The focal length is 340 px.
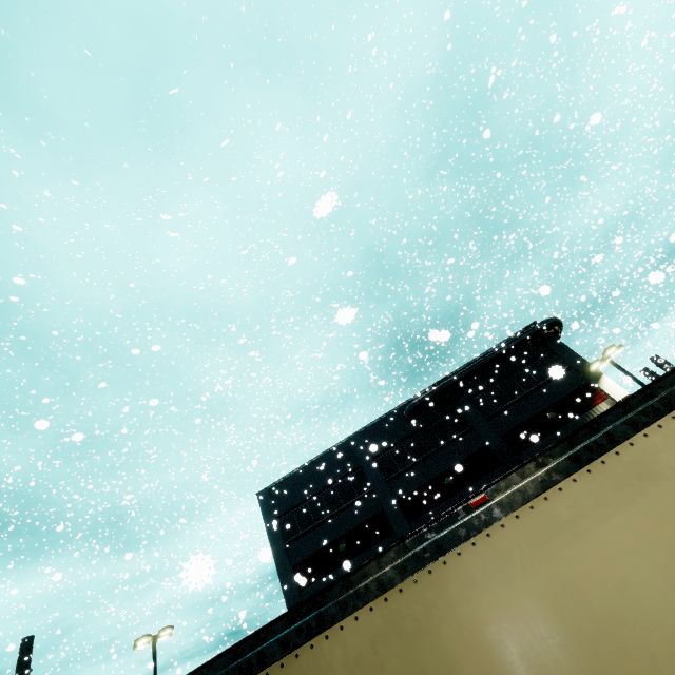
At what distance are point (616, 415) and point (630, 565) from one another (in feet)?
3.29

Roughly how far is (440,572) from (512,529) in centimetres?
58

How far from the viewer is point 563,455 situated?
2520 mm

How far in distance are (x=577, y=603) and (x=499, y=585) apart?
1.39ft

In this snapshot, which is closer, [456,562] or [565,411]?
[456,562]

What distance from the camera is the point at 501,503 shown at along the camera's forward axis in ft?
7.98

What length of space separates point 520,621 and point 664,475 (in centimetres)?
135

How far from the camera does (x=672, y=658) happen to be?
5.91ft

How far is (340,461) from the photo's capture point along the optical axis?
81.8 ft

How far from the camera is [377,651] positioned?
221 cm

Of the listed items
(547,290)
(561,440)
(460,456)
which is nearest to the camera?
(561,440)

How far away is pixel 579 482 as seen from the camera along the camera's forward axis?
236cm

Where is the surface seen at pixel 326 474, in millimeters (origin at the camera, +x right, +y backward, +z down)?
(-811, -24719, 10003)

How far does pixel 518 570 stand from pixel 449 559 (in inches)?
16.8

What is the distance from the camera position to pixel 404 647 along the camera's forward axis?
7.14ft

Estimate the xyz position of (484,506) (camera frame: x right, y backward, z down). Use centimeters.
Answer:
(107, -246, 123)

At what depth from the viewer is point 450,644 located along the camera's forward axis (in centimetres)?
211

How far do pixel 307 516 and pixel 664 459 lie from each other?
971 inches

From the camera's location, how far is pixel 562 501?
2334 millimetres

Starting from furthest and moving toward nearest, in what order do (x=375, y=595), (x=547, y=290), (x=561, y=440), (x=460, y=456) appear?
(x=460, y=456)
(x=547, y=290)
(x=561, y=440)
(x=375, y=595)

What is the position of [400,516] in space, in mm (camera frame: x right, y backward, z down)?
(3974, -21375, 11322)

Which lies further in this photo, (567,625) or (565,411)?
(565,411)

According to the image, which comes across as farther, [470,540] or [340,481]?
[340,481]
